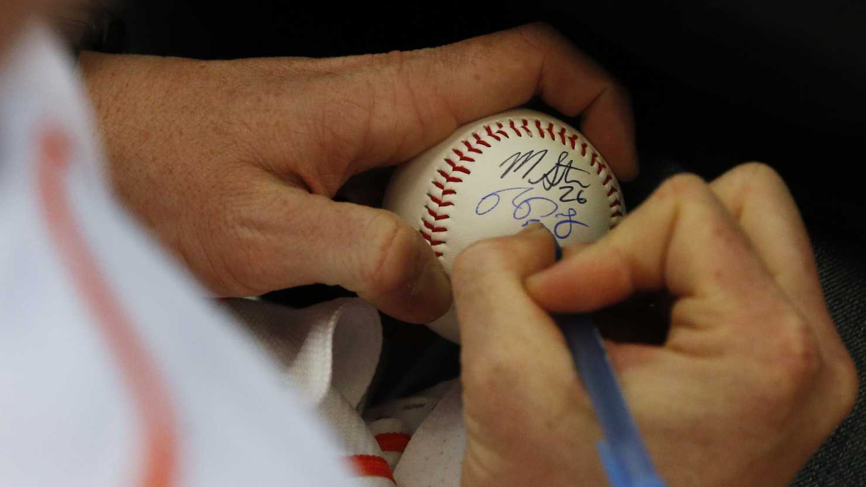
Weighing the blue marker at pixel x=636, y=469 against the baseball at pixel x=504, y=188 for camera distance, the nearer is the blue marker.
Weighing the spot at pixel x=302, y=228 against the spot at pixel x=172, y=421 for camera distance, the nearer is the spot at pixel x=172, y=421.
distance from the blue marker at pixel x=636, y=469 to the baseball at pixel x=504, y=188 is roughly 14 cm
Seen from the camera, the spot at pixel x=129, y=80 lies at a depth of 42 cm.
The spot at pixel x=450, y=104 sits 40 cm from the camera.
The distance from the spot at pixel x=302, y=228 to the spot at pixel x=172, y=421 is 16 cm.
The Euclidean distance from the spot at pixel x=450, y=104 to the spot at pixel x=129, y=80 measures 12 cm.
